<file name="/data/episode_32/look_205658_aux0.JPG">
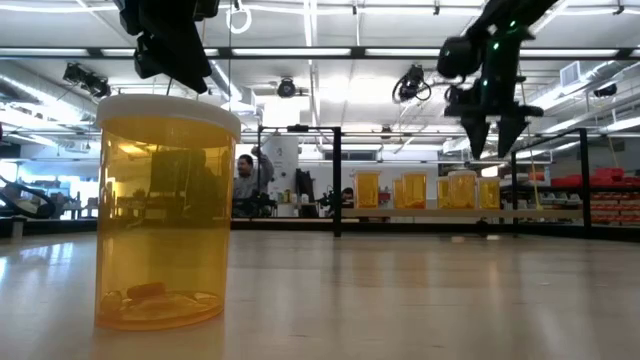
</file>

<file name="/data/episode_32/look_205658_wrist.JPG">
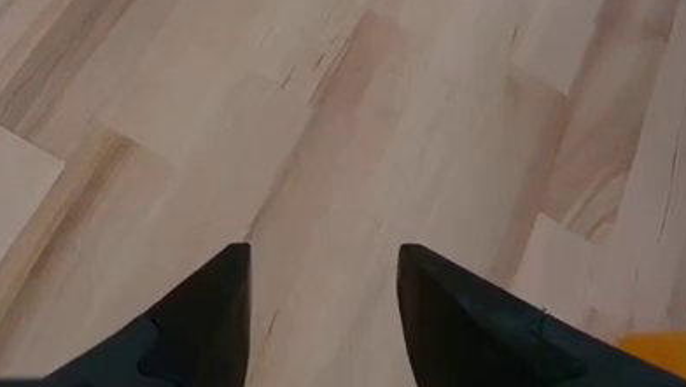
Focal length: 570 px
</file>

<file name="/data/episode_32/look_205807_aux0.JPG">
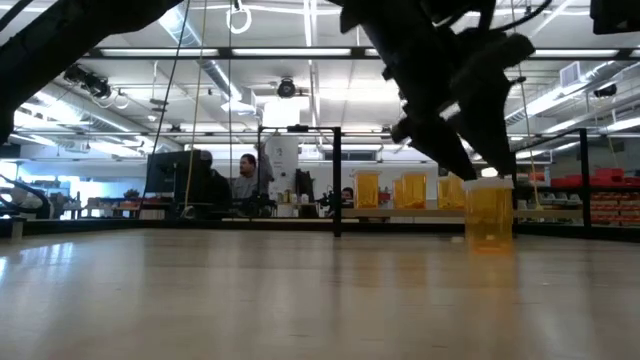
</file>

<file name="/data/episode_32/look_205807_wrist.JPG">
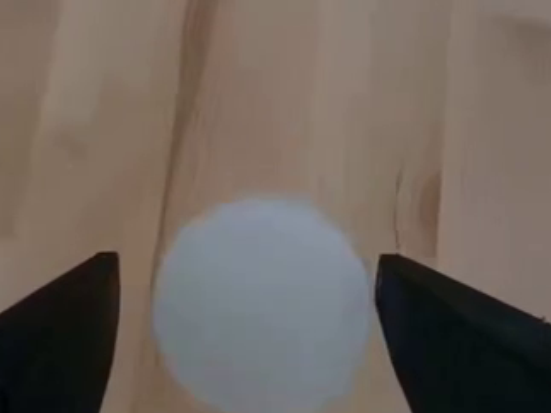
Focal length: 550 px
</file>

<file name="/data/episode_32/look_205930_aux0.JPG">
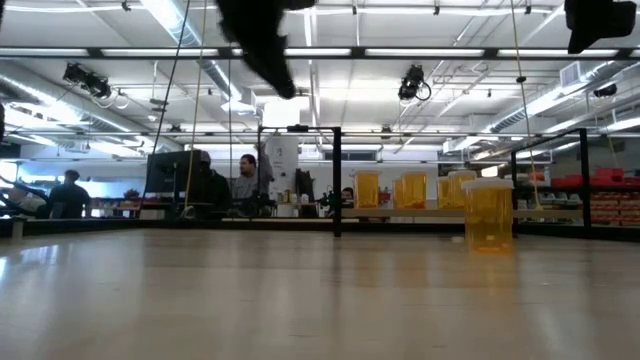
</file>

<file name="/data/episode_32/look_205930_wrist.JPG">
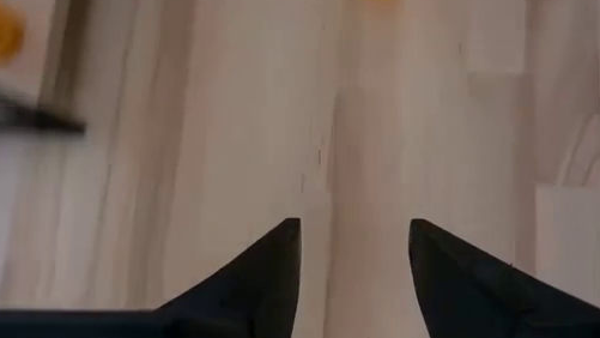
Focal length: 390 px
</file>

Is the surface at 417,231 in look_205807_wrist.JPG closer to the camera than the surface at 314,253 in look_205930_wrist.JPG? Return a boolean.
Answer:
True
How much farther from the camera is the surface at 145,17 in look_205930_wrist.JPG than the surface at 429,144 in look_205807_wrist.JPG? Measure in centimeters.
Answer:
11.0 cm
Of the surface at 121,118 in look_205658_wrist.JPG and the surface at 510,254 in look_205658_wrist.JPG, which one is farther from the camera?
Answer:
The surface at 510,254 in look_205658_wrist.JPG
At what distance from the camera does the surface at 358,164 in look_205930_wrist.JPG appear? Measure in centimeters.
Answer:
27.0 cm
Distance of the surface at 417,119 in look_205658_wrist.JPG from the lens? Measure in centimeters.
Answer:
32.5 cm
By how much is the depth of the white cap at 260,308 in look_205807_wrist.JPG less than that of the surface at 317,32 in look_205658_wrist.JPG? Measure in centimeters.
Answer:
22.2 cm
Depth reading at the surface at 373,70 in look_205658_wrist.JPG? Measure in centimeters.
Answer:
32.3 cm
